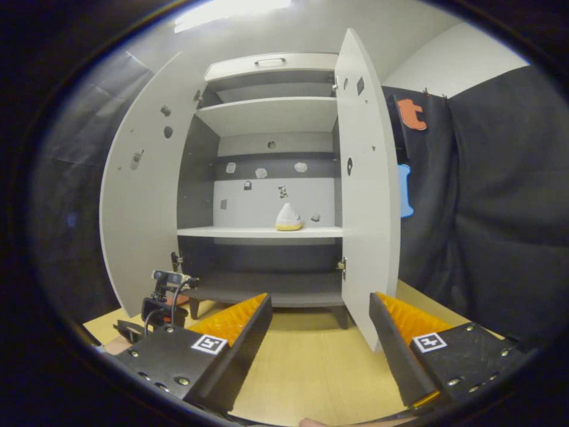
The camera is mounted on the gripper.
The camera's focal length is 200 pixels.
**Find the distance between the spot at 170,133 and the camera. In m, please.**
0.416 metres

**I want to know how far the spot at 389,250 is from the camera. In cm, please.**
18.2 centimetres

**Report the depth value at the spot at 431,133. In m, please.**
0.764 metres

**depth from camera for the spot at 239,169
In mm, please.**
751 millimetres

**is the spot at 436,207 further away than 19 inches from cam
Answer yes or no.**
yes

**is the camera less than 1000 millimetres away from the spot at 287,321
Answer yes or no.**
yes

